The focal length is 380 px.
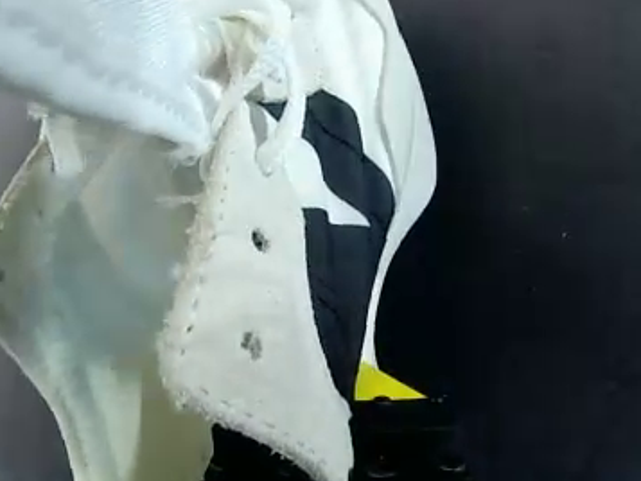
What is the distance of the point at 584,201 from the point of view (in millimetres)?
147

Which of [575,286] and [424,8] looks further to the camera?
[424,8]

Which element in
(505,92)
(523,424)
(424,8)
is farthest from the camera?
(424,8)

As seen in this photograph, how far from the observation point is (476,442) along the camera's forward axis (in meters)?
0.142

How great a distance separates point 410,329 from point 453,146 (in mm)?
92

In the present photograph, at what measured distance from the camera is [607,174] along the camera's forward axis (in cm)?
14.4

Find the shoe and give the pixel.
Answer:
(227, 230)

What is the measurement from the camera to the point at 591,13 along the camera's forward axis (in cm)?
15.9

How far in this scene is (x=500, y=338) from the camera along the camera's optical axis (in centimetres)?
15.0

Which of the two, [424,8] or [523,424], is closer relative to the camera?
[523,424]

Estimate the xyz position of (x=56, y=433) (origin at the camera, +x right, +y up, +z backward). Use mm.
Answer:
(-230, -170, -237)

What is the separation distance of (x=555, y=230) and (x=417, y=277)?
0.069m

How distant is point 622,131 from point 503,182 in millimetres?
76

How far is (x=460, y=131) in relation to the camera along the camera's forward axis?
176mm

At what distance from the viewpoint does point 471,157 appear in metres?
0.172

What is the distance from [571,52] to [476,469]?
0.737 feet

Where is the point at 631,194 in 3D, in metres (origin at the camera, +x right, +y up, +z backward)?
(0.151, 0.020, -0.137)

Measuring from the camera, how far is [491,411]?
14.3 cm
